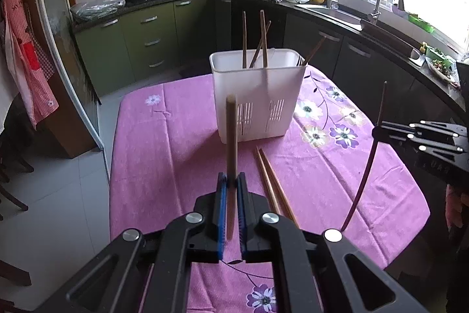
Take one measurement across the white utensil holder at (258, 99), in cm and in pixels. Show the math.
Physical size ≈ 13.9 cm
Opposite edges: (214, 98), (300, 88)
Size in pixels = √((300 - 214)² + (98 - 88)²) = 87 px
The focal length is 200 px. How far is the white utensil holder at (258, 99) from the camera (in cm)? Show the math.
Depth = focal length × physical size / size in pixels = 200 × 13.9 / 87 = 32.0 cm
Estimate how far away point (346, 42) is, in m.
0.795
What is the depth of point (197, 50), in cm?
188.0
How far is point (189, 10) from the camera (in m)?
1.543
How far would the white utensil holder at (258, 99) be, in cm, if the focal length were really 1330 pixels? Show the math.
Depth = focal length × physical size / size in pixels = 1330 × 13.9 / 87 = 212.5 cm
